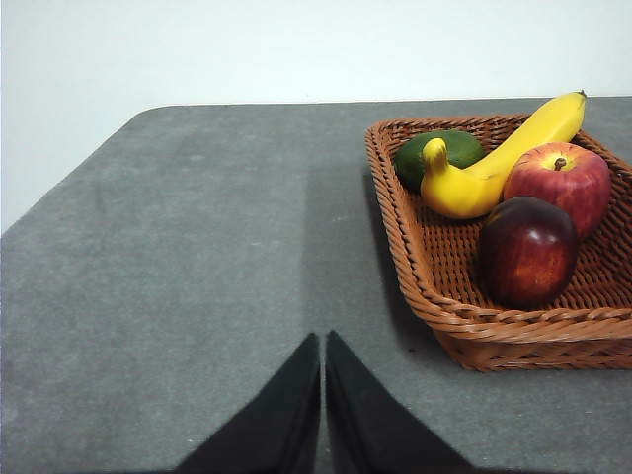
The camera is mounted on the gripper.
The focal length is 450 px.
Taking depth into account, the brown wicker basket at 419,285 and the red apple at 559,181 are 150 millimeters apart.
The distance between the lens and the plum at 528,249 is 259 millimeters.
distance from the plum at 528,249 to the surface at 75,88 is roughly 691 millimeters
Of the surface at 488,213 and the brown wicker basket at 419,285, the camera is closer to the brown wicker basket at 419,285.
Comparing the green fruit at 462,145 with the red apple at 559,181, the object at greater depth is the green fruit.
